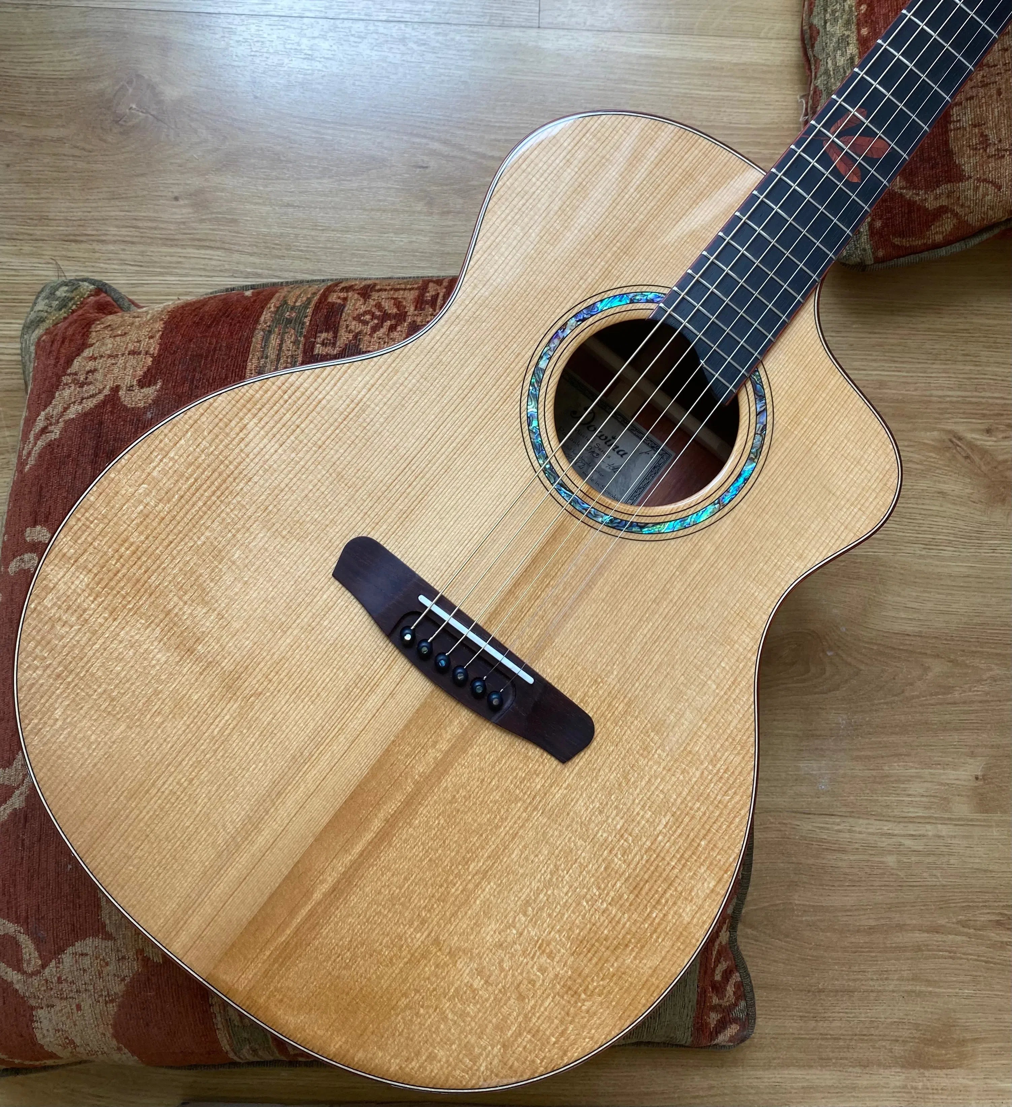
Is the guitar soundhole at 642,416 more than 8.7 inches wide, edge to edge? nope
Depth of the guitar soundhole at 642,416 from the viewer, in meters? around 0.625 meters
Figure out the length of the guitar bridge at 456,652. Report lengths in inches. around 5.8 inches
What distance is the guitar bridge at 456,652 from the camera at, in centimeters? around 53.4 centimeters
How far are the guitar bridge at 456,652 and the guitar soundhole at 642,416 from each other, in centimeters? around 18.4 centimeters
